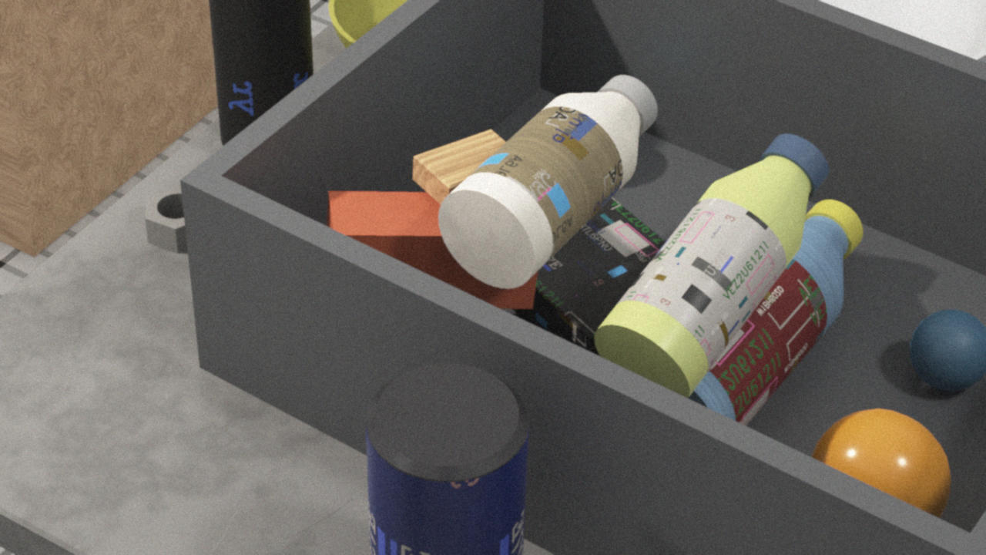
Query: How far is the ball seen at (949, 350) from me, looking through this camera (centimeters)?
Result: 100.9 centimetres
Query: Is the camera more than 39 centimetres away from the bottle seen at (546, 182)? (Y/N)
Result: Y
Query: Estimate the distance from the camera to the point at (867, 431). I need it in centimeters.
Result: 92.5 centimetres
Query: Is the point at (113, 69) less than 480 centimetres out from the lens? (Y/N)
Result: Y
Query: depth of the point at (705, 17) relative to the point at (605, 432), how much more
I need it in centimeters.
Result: 22.5 centimetres
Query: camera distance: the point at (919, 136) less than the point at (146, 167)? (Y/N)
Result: Y
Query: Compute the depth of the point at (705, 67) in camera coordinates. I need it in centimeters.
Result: 113.1 centimetres
